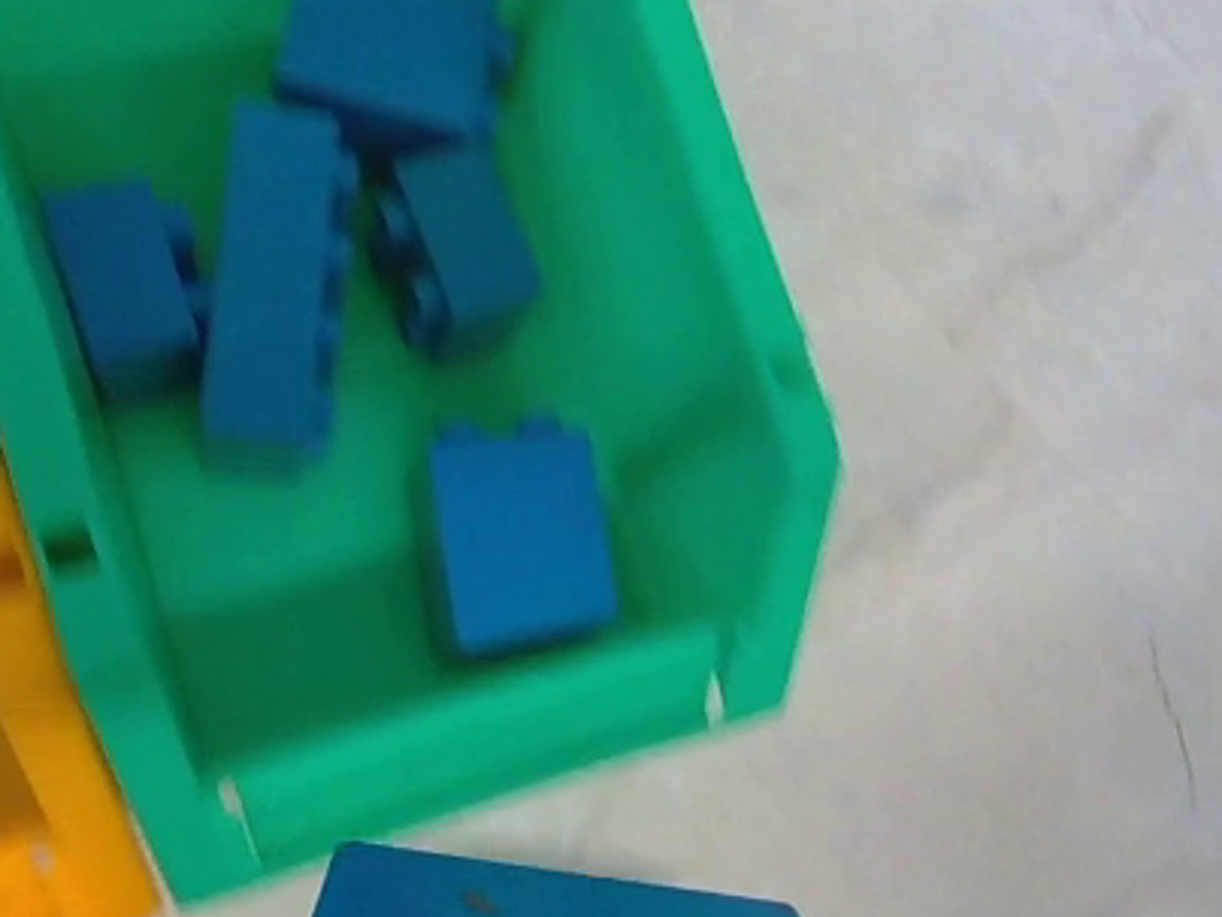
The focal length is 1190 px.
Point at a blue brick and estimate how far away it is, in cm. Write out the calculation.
Location: (394, 43)
Endpoints: (286, 26), (497, 93)
Apparent size = √((497 − 286)² + (93 − 26)²) = 221 px
Real size ≈ 4.1 cm
Depth = focal length × real size ÷ apparent size = 1190 × 4.1 ÷ 221 = 22.1 cm
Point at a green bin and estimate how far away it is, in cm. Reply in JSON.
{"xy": [273, 618], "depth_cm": 24.0}
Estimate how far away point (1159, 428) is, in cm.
30.0
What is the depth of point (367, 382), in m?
0.25
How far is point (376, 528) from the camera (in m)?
0.25
